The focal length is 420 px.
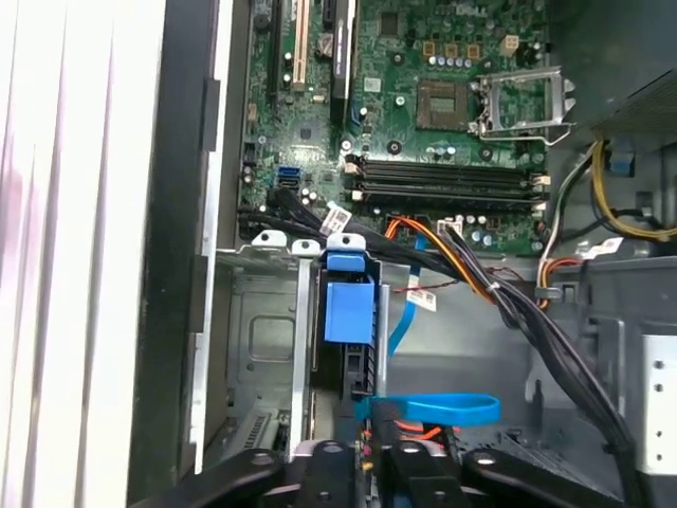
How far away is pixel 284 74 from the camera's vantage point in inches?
13.09

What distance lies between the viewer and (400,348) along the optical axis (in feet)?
1.130

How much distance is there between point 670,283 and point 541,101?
193 millimetres

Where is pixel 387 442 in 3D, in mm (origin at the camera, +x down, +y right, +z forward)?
(54, 15, 124)

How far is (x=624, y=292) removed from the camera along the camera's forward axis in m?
0.244

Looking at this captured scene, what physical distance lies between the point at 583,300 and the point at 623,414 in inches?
2.75

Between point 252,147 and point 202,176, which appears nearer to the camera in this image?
point 202,176

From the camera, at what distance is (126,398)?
1.079ft

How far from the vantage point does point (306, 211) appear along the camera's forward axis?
26.7 cm

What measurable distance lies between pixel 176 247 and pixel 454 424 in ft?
0.453

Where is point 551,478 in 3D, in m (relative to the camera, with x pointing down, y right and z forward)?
(0.053, 0.052, 0.100)

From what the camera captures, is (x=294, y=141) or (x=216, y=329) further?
(x=294, y=141)

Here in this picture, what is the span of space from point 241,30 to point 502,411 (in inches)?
14.21

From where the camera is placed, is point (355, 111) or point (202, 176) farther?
point (355, 111)

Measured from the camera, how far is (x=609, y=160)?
35.2 centimetres

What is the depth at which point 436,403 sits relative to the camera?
0.182 meters

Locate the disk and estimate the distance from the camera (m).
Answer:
(349, 309), 0.185 m

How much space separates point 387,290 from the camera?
199 millimetres
